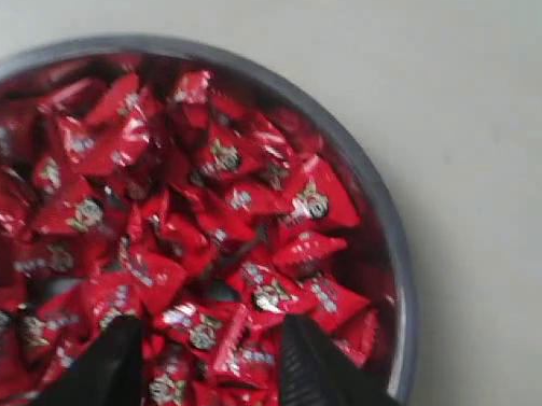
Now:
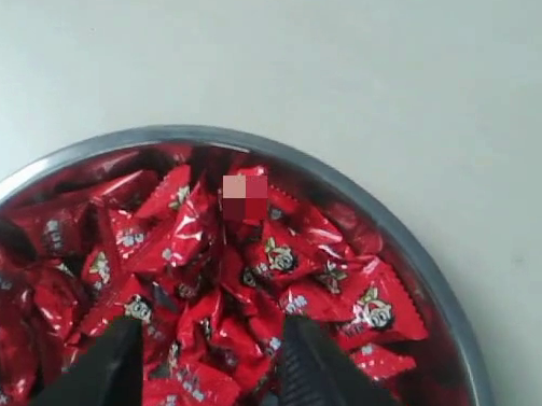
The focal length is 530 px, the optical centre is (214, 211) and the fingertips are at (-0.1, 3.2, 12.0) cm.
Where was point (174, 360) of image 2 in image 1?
[123, 251]
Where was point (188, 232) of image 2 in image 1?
[137, 137]
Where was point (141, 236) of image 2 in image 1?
[90, 141]
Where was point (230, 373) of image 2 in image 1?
[177, 260]
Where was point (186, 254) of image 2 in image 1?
[135, 157]
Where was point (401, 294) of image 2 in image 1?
[337, 188]
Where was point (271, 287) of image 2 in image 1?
[216, 185]
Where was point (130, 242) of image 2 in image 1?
[80, 148]
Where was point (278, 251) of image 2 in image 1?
[224, 152]
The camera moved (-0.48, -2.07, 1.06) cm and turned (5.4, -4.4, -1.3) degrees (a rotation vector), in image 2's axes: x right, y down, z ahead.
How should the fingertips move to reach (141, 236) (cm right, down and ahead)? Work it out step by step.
Same point in image 1: (90, 141)
Lens distortion: small
Corrected for the turn = (90, 141) rotated by (-5.4, 4.4, 1.3) degrees = (134, 190)
Parallax in y = 190 - 236 = -46 px
Pixels from centre = 190 - 211 = -21 px
Depth = (focal length * move down - pixels from centre * move ahead) / parallax = (530 * (-2.07) - (-21) * 1.06) / (-46) = (-1097.1 - (-22.26)) / (-46) = -1074.84 / (-46) = 23.4 cm
Right of the camera = (x - centre x) * depth / focal length = (141 - 214) * 23.4 / 530 = -3.2 cm
Down from the camera = (y - centre y) * depth / focal length = (236 - 211) * 23.4 / 530 = 1.1 cm
Offset = (right, down, depth) - fingertips = (-3.2, 1.1, 23.4) - (-0.1, 3.2, 12.0) = (-3.1, -2.1, 11.4) cm
Would closing now pinch that exact spot? no
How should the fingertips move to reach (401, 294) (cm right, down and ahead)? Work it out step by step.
Same point in image 1: (337, 188)
Lens distortion: small
Corrected for the turn = (337, 188) rotated by (-5.4, 4.4, 1.3) degrees = (381, 241)
Parallax in y = 241 - 294 = -53 px
Pixels from centre = 241 - 211 = 30 px
Depth = (focal length * move down - pixels from centre * move ahead) / parallax = (530 * (-2.07) - 30 * 1.06) / (-53) = (-1097.1 - 31.8) / (-53) = -1128.9 / (-53) = 21.3 cm
Right of the camera = (x - centre x) * depth / focal length = (401 - 214) * 21.3 / 530 = 7.5 cm
Down from the camera = (y - centre y) * depth / focal length = (294 - 211) * 21.3 / 530 = 3.3 cm
Offset = (right, down, depth) - fingertips = (7.5, 3.3, 21.3) - (-0.1, 3.2, 12.0) = (7.6, 0.1, 9.3) cm
Would closing now pinch that exact spot? no
